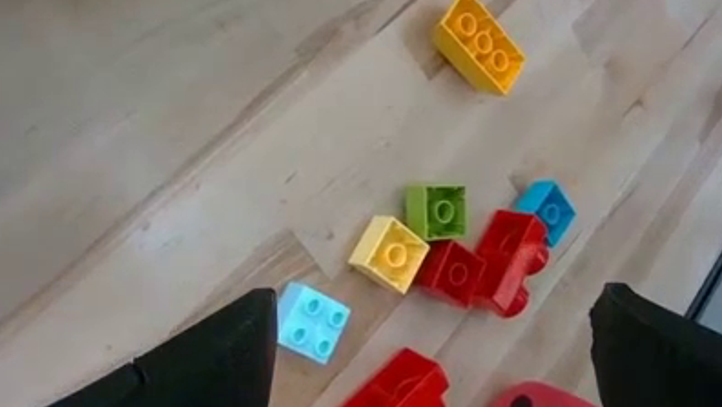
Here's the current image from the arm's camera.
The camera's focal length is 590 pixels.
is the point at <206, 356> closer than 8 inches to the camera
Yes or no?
Yes.

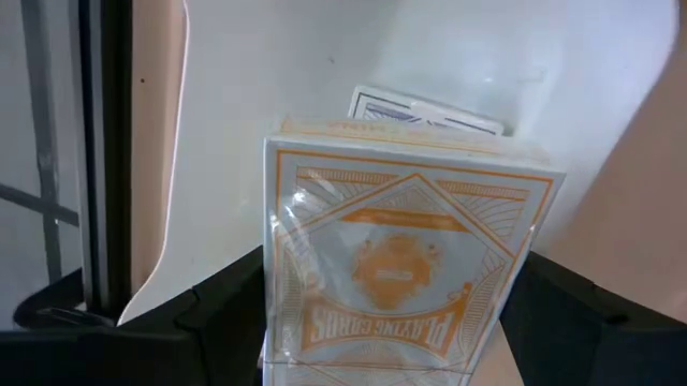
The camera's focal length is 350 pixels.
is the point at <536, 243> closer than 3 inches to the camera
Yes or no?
No.

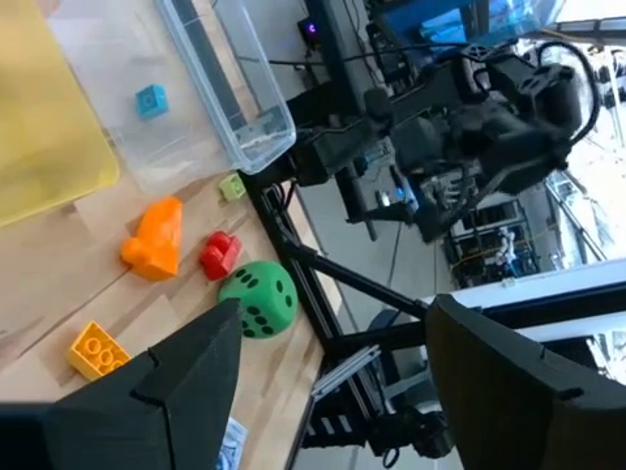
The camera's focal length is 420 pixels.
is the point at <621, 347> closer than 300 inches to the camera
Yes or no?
Yes.

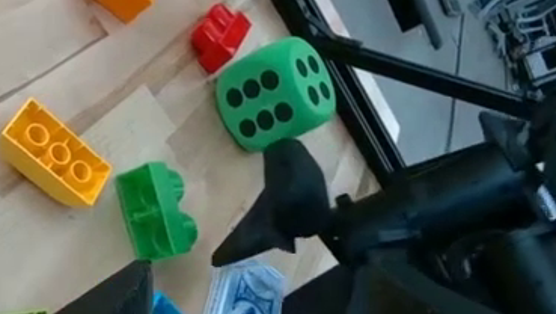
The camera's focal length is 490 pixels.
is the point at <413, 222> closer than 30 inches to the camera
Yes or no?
Yes.

